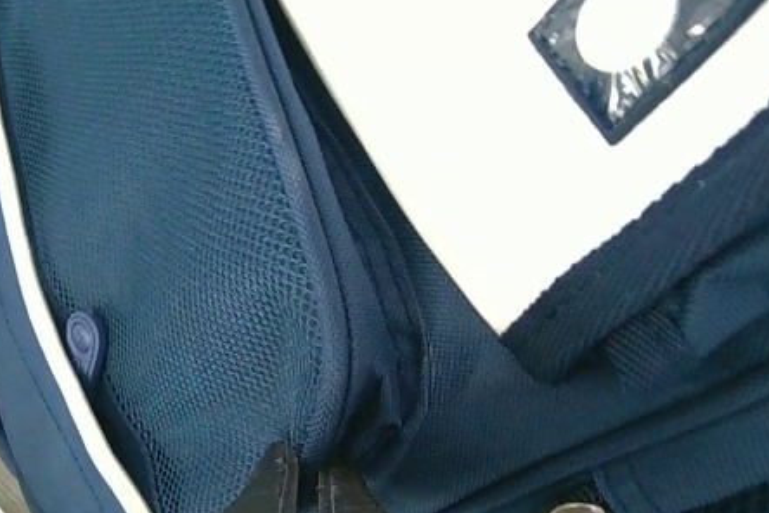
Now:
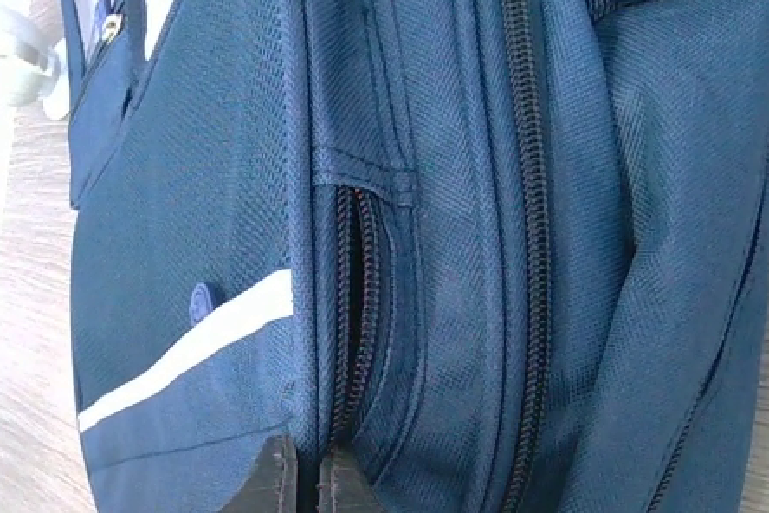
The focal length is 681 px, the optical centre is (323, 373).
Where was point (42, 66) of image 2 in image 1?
out of view
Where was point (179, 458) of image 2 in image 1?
out of view
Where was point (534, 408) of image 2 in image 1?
moved
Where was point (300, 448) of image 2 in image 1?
moved
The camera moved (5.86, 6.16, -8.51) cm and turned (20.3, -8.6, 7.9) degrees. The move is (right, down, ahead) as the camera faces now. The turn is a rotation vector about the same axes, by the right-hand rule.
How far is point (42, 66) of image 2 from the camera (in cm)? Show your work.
Same point in image 1: out of view, so can't triangulate
Estimated depth ≈ 50.8 cm
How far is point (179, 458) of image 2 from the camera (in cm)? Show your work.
Same point in image 1: out of view, so can't triangulate
Estimated depth ≈ 21.0 cm
